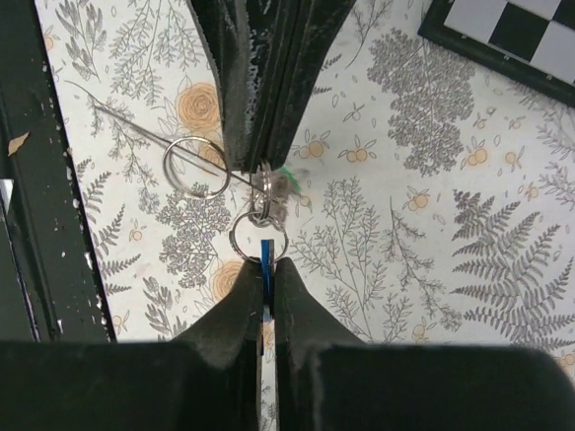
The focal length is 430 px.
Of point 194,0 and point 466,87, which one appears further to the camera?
point 466,87

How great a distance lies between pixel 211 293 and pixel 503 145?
0.869 ft

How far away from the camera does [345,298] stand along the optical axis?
13.78 inches

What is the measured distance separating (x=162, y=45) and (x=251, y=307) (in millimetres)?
304

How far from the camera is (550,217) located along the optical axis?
0.350 m

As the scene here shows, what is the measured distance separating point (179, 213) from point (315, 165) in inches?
4.62

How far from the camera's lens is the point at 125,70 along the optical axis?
341mm

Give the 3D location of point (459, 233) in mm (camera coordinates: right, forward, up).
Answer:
(138, 349, -14)

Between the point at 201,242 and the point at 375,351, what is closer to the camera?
the point at 375,351

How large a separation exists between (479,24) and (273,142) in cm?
27.8

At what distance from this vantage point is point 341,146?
346 millimetres

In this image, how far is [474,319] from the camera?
1.155ft

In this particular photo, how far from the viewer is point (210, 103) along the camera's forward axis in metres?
0.343

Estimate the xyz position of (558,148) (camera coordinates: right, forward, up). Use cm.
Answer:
(21.8, 34.8, 5.4)

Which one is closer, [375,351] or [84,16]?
[375,351]

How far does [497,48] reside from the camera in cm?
32.4

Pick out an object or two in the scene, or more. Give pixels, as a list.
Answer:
- wire ring [196, 167]

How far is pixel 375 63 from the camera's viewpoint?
1.128 ft
